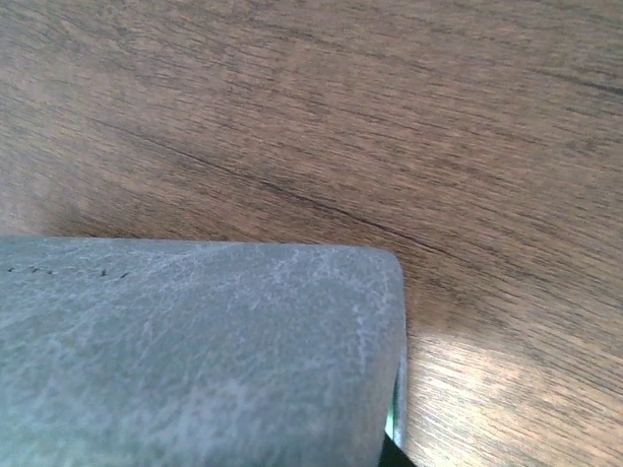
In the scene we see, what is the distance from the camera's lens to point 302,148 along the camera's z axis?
10.5 centimetres

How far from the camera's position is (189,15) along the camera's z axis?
4.23 inches

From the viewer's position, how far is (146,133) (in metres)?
0.120

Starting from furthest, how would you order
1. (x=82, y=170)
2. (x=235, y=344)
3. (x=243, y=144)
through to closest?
(x=82, y=170) → (x=243, y=144) → (x=235, y=344)

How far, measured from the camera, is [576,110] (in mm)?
84

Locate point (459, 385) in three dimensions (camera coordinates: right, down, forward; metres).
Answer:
(0.039, 0.040, 0.105)

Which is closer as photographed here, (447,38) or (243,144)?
(447,38)

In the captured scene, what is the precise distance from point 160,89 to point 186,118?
12 mm

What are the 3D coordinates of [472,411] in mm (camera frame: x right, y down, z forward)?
(43, 48, 105)

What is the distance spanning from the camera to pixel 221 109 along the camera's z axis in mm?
110

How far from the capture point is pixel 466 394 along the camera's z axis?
105 mm

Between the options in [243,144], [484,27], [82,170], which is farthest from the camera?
[82,170]

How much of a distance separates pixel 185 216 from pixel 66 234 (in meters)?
0.053

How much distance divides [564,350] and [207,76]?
116 mm

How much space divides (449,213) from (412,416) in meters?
0.059

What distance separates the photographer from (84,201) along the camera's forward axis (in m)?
0.134

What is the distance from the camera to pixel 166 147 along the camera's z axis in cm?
11.9

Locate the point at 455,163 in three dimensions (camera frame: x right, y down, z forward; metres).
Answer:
(0.034, -0.016, 0.094)

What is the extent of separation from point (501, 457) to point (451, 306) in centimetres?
4.4

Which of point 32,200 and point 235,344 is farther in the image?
point 32,200

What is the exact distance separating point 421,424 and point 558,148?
80mm

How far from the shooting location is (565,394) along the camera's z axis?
97 mm

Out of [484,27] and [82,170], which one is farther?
[82,170]
